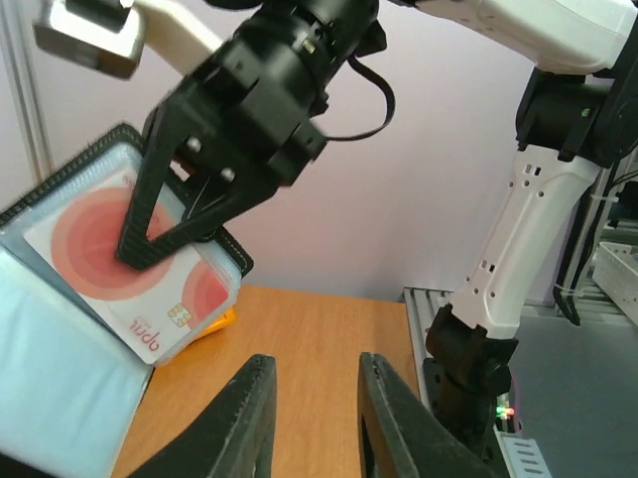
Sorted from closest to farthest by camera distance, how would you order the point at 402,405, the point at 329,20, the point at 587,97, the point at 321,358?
the point at 402,405
the point at 329,20
the point at 587,97
the point at 321,358

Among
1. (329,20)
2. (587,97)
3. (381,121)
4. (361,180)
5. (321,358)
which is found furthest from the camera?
(361,180)

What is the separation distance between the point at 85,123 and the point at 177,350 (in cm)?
68.5

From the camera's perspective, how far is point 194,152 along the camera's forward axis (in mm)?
182

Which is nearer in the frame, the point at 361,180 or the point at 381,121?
the point at 381,121

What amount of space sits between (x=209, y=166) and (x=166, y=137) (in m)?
0.023

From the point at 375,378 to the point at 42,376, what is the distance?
0.157 m

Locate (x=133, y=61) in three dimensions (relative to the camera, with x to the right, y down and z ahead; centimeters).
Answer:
(-8.3, -8.0, 17.4)

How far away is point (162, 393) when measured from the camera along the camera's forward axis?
1.652ft

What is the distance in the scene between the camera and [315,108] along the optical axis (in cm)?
22.6

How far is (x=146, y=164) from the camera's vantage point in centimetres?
17.5

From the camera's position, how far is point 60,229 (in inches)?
6.68

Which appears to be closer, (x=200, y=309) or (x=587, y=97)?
(x=200, y=309)

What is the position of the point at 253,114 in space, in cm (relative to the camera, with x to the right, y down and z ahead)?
(-2.9, -5.5, 17.3)

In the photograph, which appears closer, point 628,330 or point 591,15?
point 591,15

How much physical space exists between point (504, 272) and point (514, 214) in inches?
2.32

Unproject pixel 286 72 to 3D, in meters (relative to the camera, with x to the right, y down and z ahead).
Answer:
(-0.016, -0.084, 0.198)

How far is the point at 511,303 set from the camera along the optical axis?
15.77 inches

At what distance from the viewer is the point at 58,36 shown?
6.39 inches

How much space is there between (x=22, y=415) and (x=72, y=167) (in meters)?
0.106

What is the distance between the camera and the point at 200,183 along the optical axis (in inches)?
7.84

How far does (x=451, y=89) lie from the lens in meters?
0.631

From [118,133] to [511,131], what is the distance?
637 mm
